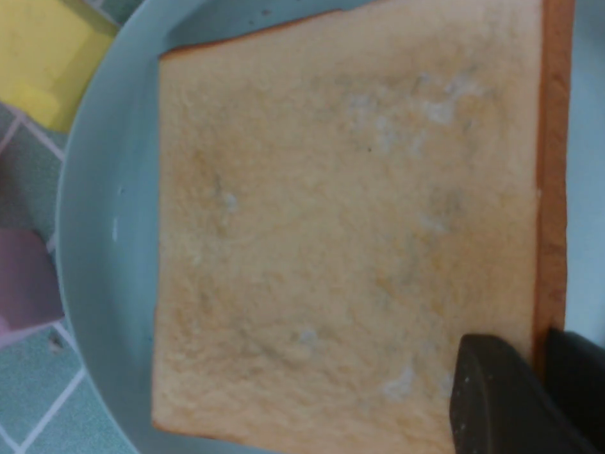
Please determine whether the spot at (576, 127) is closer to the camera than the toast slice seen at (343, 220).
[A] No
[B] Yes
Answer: A
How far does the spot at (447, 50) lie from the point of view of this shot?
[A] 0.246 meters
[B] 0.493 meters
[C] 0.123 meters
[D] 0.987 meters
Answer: C
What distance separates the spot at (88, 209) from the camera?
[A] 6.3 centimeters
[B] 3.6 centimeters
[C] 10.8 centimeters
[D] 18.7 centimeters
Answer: D
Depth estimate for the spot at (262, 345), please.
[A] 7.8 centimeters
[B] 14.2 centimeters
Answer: B
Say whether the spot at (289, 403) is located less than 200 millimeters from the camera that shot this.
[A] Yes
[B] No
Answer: A
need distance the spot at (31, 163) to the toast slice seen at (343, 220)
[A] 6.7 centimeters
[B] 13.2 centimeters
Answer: B
